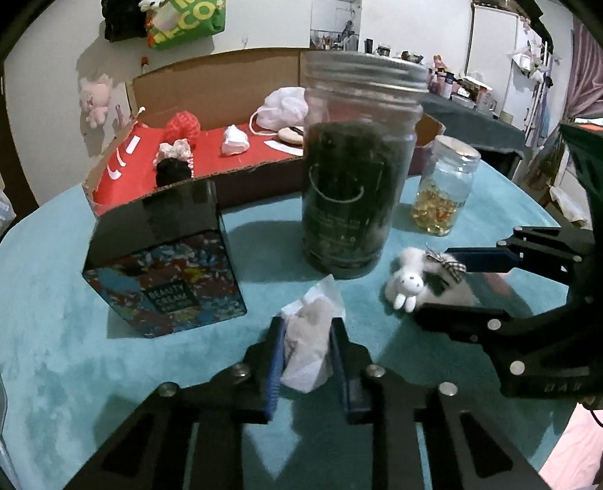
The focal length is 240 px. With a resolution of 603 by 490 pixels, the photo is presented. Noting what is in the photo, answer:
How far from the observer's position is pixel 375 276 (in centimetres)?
15.3

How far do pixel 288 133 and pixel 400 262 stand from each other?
231 millimetres

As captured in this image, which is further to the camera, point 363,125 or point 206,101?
point 206,101

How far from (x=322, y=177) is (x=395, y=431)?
0.344 ft

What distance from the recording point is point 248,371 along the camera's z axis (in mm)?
77

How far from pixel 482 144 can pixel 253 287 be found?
4.267 ft

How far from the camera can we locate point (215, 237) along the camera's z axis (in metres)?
0.09

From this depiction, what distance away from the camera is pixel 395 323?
0.417 ft

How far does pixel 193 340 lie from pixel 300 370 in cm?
6.3

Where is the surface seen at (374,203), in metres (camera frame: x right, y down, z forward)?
(0.035, -0.020, 0.113)

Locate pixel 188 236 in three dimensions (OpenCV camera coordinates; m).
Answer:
(-0.042, -0.004, 0.083)

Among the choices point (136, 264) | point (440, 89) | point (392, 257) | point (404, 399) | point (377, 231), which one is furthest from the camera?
point (440, 89)

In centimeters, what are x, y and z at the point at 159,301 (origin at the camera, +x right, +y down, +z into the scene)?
(-6.7, 2.5, 9.8)

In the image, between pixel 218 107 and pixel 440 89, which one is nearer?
pixel 218 107

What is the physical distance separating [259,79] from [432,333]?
1.378 feet

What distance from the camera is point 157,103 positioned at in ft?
0.95

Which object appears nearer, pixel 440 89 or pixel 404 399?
pixel 404 399

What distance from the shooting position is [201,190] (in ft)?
0.34

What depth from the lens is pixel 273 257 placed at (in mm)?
163

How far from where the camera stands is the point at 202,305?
11.2 cm

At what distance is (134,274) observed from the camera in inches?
3.25

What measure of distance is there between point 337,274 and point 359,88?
0.11 metres

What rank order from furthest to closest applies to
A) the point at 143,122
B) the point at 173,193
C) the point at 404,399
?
the point at 143,122 → the point at 173,193 → the point at 404,399
